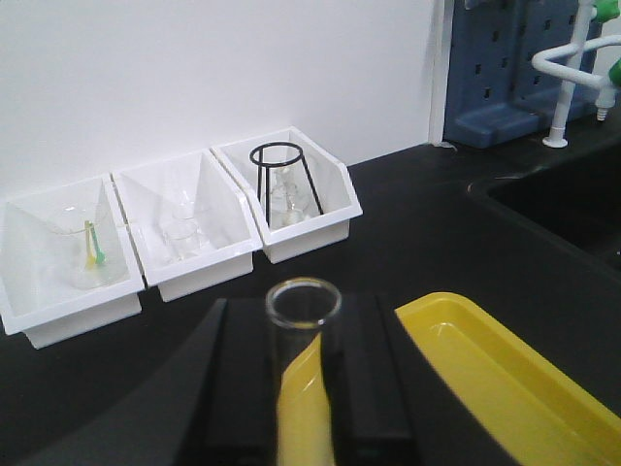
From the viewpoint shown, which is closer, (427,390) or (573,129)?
(427,390)

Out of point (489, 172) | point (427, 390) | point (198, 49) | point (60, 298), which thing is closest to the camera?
point (427, 390)

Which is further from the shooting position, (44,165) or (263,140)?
(263,140)

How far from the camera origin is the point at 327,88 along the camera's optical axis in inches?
33.49

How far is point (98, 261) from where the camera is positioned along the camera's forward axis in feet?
2.295

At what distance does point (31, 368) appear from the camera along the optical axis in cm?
57.1

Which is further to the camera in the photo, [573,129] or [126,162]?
[573,129]

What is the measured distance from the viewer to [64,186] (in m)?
0.717

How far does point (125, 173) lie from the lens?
74.7 centimetres

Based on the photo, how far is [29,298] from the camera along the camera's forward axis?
0.630 meters

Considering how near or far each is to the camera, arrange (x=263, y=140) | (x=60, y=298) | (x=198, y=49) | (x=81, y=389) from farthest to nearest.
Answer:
(x=263, y=140) > (x=198, y=49) > (x=60, y=298) > (x=81, y=389)

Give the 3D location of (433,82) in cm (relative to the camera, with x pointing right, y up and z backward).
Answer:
(26.2, 25.8, -94.7)

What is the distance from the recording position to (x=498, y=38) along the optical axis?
931 millimetres

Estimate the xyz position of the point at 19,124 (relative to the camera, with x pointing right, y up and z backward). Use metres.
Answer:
(-0.387, 0.121, -0.662)

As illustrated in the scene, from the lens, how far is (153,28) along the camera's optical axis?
0.681 metres

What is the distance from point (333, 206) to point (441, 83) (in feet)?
1.256

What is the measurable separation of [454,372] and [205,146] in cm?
51.5

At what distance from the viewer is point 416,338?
21.98 inches

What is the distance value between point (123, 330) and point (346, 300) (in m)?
0.574

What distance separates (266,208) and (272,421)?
64.1 centimetres

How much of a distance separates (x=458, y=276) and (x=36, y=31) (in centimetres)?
64.4

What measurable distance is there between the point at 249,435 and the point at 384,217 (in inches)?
28.65

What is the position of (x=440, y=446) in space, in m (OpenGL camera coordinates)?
(0.020, -0.033, -0.067)
